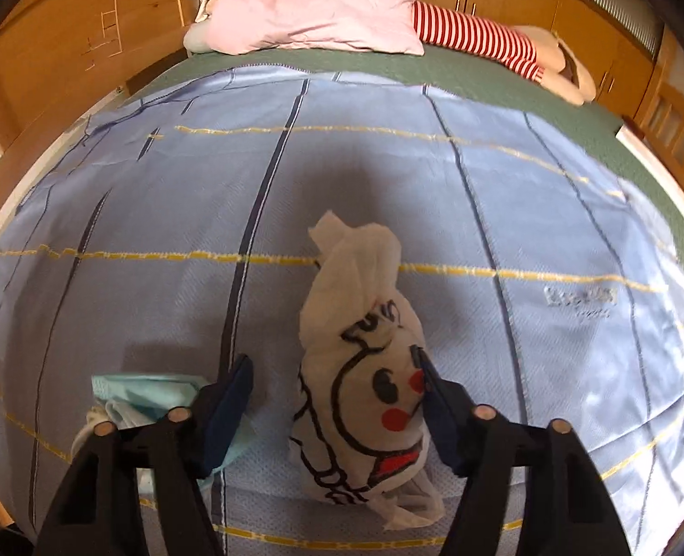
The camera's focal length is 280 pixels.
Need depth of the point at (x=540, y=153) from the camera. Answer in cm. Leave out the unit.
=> 26.4
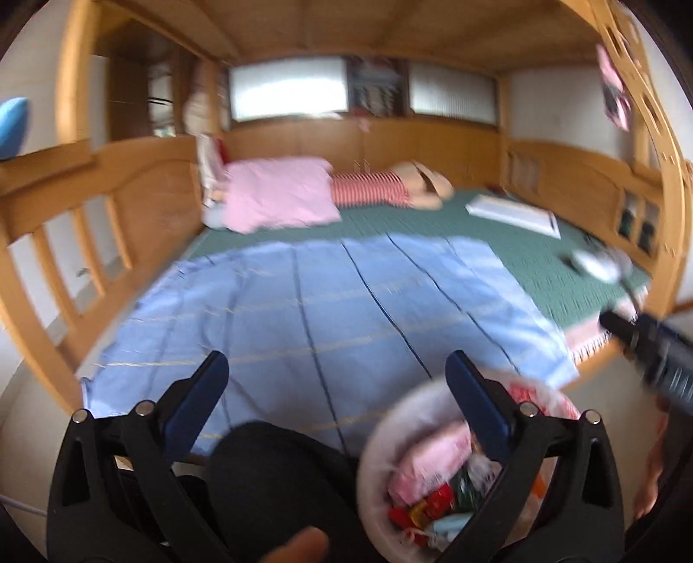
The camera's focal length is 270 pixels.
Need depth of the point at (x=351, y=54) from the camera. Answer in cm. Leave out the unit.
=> 117.4
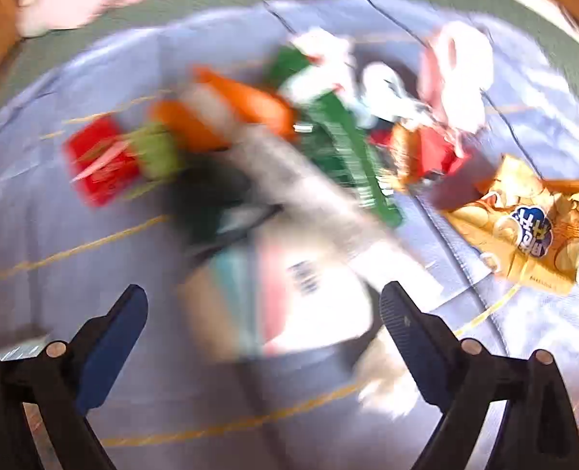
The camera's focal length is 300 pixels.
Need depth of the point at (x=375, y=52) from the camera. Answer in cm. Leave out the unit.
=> 30.5
